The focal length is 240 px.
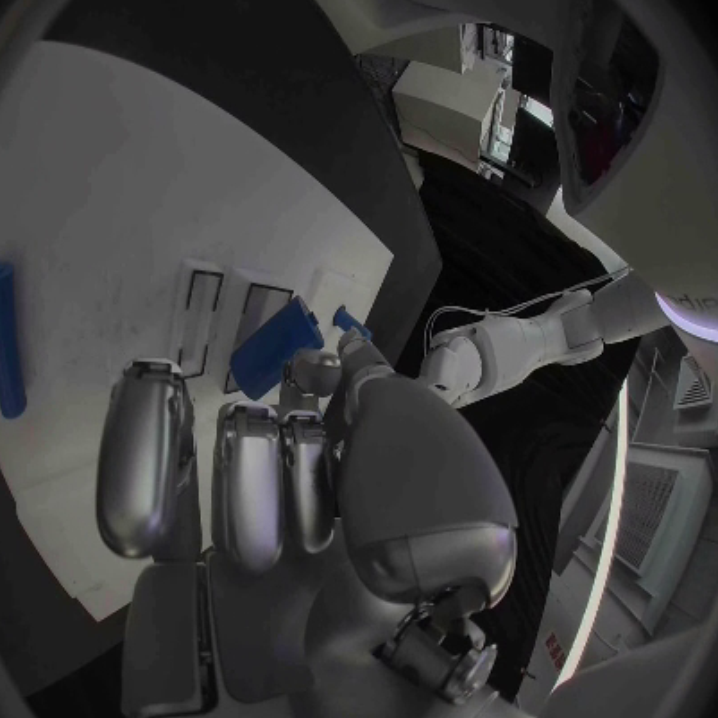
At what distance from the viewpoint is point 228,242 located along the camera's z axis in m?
0.121

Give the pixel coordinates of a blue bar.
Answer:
[4,333]

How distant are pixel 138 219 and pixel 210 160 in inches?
1.65

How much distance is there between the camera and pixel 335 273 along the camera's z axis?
22.9cm

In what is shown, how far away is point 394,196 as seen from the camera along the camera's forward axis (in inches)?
10.42

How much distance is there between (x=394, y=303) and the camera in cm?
43.8

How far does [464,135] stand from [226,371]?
1533 mm

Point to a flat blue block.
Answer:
(278,350)

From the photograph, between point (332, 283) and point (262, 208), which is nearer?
point (262, 208)

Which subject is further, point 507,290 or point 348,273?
point 507,290

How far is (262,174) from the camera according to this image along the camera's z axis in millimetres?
120

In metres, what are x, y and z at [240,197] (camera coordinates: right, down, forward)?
(-0.064, -0.075, 0.115)

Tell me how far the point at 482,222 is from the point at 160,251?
1544 millimetres

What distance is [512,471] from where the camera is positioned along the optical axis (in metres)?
0.996

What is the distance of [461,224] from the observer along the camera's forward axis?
1.294 metres

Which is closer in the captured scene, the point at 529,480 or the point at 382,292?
the point at 382,292

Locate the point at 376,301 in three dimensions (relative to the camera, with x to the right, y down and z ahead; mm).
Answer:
(27, -69, 361)

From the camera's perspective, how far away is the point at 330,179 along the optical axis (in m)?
0.169

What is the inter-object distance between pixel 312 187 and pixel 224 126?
0.252ft
